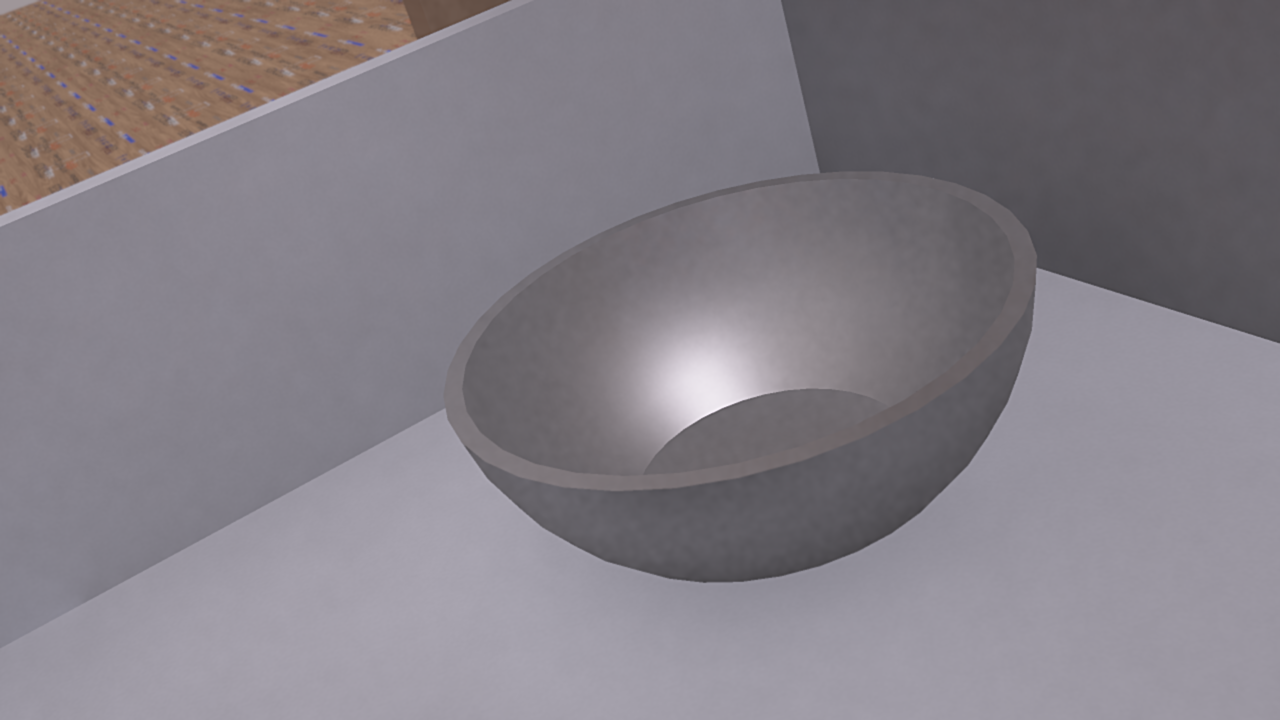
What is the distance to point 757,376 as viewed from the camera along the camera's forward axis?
0.220 meters

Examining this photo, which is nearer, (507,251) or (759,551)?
(759,551)

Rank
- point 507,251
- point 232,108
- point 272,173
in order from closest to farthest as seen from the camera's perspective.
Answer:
point 272,173 → point 507,251 → point 232,108

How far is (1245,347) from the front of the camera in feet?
0.647

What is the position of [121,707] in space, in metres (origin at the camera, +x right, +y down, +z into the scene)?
(-0.086, 0.057, 0.200)

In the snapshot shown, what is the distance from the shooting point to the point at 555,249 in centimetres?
25.9

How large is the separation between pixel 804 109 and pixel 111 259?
0.153 m

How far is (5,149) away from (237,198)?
1.872 metres

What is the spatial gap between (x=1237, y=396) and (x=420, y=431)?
0.153 meters

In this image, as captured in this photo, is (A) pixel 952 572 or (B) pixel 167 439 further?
(B) pixel 167 439

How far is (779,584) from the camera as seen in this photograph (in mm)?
180

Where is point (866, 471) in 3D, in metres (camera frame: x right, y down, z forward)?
(0.028, 0.014, 0.148)

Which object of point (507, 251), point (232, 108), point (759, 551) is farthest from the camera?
point (232, 108)

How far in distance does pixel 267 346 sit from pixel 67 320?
1.40 inches

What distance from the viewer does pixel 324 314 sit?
23.8 centimetres

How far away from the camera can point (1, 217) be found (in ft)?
0.689

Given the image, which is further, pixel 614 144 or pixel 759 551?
pixel 614 144

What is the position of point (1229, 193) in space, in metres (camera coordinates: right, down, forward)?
(0.093, -0.026, 0.190)

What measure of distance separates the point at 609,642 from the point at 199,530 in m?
0.101

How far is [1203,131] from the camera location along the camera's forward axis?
18.9 cm

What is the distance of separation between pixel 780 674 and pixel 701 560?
0.069 feet

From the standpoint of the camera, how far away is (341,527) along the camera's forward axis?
22.8 cm

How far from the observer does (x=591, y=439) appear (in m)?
0.208
